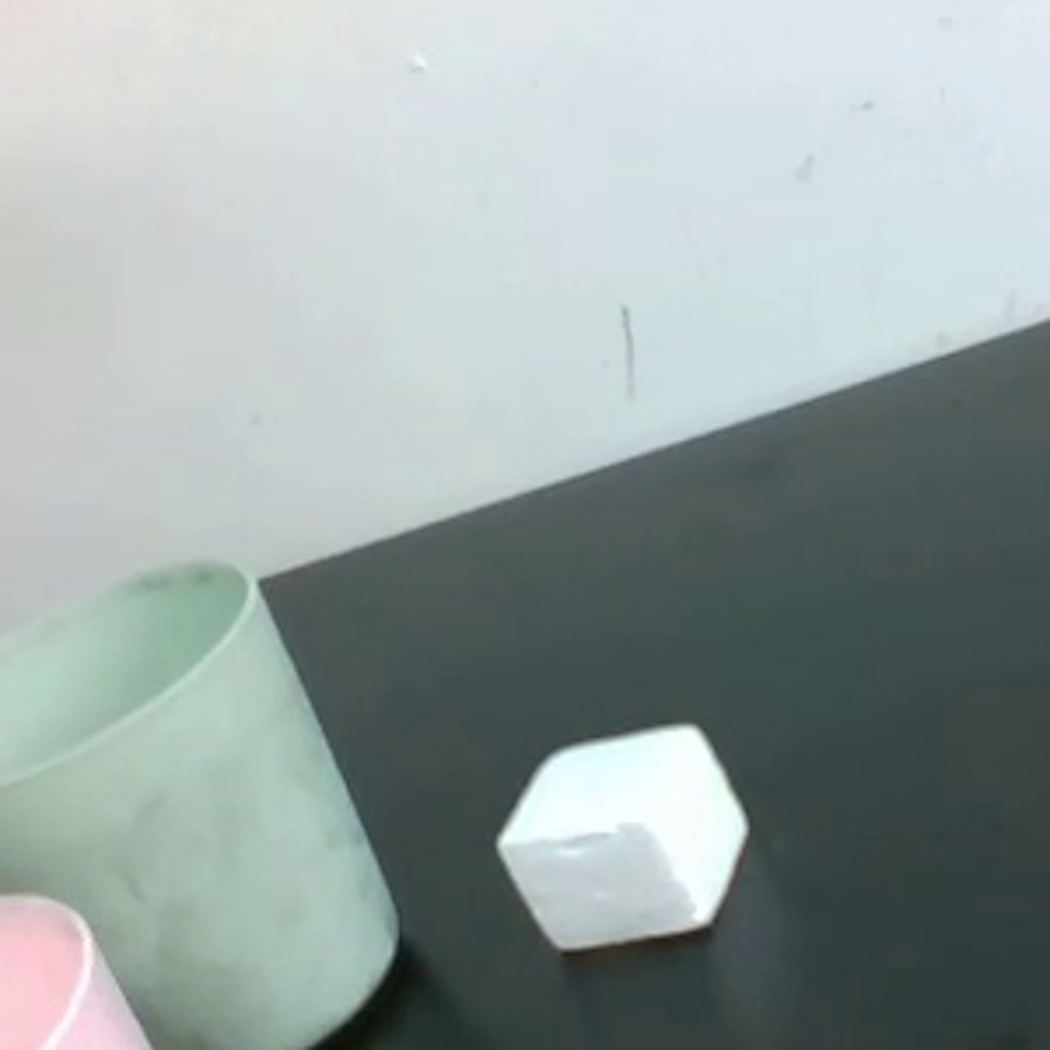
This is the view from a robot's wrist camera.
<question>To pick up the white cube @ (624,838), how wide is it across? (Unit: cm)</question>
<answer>4.6 centimetres or so.</answer>
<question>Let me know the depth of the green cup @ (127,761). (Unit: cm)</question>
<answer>Looks like 37.9 centimetres.</answer>
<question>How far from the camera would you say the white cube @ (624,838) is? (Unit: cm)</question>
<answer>Close to 37.9 centimetres.</answer>
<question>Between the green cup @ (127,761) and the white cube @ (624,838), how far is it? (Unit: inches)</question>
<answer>About 3.5 inches.</answer>
